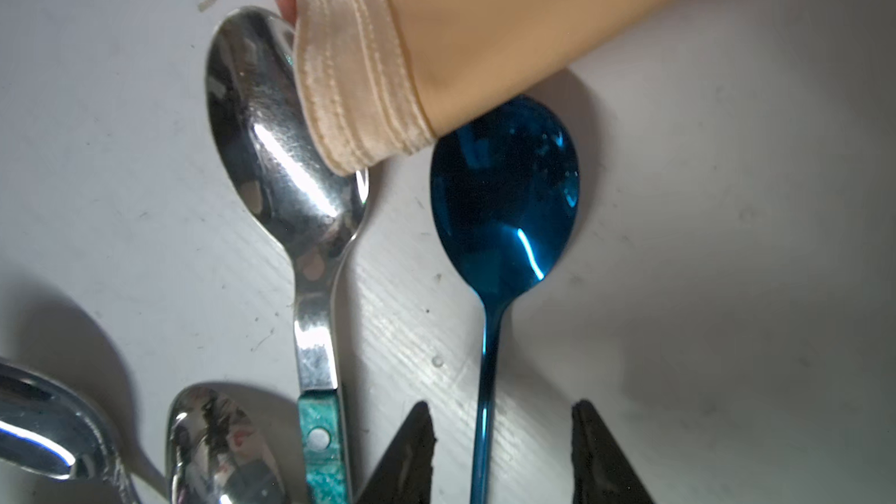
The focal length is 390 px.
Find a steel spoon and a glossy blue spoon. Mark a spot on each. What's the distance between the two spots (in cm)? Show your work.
Steel spoon: pixel (59, 453), depth ≈ 12.0 cm
Glossy blue spoon: pixel (506, 179), depth ≈ 10.6 cm
Difference in the image plane ≈ 16.0 cm
Depth difference = 12.0 - 10.6 = 1.4 cm
Total distance = √(difference in the image plane² + depth difference²) = √(16.0² + 1.4²) = 16.1 cm
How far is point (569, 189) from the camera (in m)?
0.105
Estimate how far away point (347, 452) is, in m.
0.119
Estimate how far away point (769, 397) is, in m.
0.109
